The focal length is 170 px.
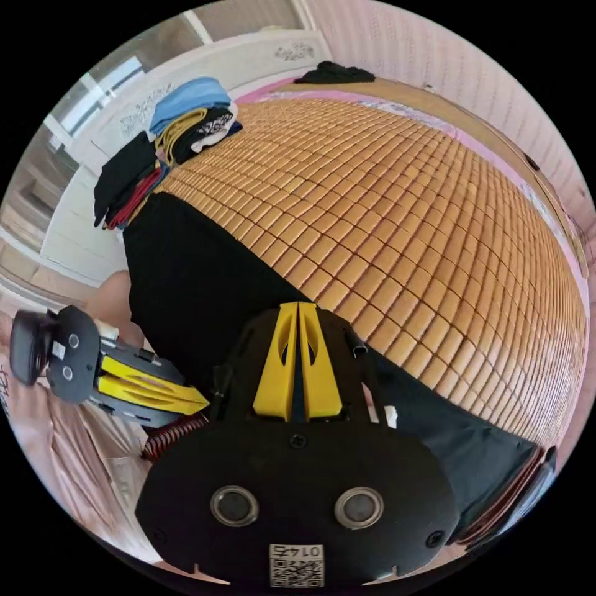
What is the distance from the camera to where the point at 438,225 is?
7.96 inches

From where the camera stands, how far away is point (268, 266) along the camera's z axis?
220 millimetres

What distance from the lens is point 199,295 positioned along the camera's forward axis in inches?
9.09

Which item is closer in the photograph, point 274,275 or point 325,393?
point 325,393

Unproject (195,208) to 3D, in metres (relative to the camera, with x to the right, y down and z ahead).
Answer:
(-0.222, -0.206, 0.301)

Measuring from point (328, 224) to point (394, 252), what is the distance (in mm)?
100

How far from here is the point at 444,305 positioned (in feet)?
0.560

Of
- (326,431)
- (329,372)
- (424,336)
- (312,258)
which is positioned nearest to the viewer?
(326,431)

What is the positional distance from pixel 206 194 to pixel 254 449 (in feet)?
1.418

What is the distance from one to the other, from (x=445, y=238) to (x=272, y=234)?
0.262 meters

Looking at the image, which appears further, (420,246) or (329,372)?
(420,246)

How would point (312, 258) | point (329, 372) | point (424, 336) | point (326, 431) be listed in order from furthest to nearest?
1. point (312, 258)
2. point (424, 336)
3. point (329, 372)
4. point (326, 431)

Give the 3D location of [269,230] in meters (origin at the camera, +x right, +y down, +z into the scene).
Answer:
(-0.045, -0.111, 0.243)

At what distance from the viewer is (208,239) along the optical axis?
0.825 ft

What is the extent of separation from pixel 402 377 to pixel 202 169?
622 mm

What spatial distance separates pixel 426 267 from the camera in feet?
0.621

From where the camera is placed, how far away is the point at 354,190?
24.2cm

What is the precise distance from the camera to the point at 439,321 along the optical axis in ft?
0.551

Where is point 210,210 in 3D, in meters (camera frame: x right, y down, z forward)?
(-0.173, -0.184, 0.286)

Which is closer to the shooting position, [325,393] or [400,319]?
[325,393]

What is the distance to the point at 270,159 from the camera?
11.84 inches

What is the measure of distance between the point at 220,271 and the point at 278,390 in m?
0.213

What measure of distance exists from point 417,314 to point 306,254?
0.158m
